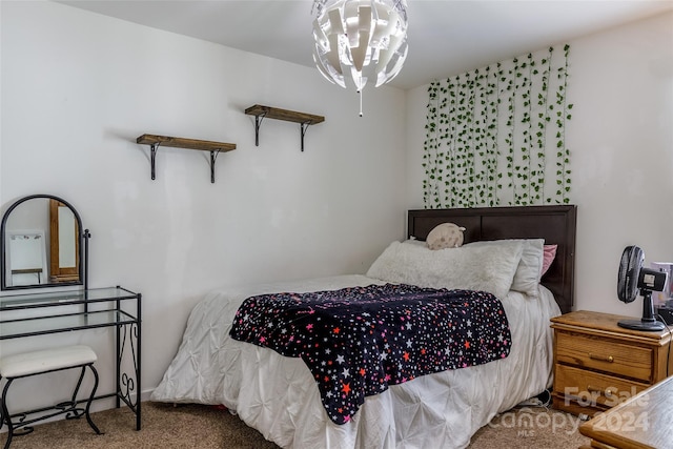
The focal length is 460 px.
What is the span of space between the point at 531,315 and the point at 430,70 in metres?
2.05

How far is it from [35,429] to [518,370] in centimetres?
268

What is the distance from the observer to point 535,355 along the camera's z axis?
278 cm

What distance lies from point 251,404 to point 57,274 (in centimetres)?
135

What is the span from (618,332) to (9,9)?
12.1 feet

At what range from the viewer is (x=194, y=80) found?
3082 mm

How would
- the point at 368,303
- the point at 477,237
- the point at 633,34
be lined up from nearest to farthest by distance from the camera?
the point at 368,303, the point at 633,34, the point at 477,237

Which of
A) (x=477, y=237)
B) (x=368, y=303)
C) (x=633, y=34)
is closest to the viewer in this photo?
(x=368, y=303)

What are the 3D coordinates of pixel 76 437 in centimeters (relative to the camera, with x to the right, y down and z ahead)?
(-135, 111, 240)

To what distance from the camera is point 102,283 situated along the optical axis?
9.02 feet

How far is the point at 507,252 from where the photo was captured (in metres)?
2.88

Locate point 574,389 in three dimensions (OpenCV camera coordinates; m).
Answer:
(1.36, 0.94, 2.63)

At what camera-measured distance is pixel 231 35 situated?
3027 mm

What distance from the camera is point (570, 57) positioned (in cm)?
311

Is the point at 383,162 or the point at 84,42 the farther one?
the point at 383,162

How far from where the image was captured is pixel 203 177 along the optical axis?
3.11 metres

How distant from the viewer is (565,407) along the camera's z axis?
2.66 meters

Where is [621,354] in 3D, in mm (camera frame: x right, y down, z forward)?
(1511, 690, 2445)

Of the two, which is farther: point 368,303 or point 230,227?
point 230,227

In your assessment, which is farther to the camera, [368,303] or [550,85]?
[550,85]

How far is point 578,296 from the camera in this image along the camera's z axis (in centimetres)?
308

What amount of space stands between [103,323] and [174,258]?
0.59 meters

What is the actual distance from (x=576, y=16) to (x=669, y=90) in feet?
2.25
